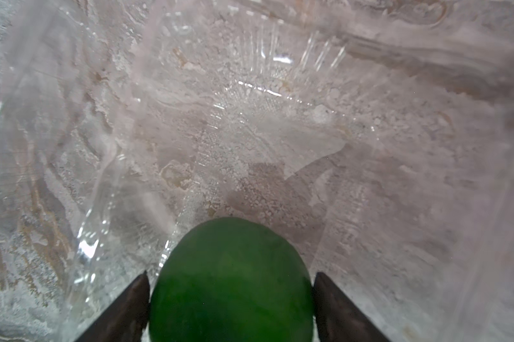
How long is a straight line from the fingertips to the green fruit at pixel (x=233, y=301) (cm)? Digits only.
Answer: 2.1
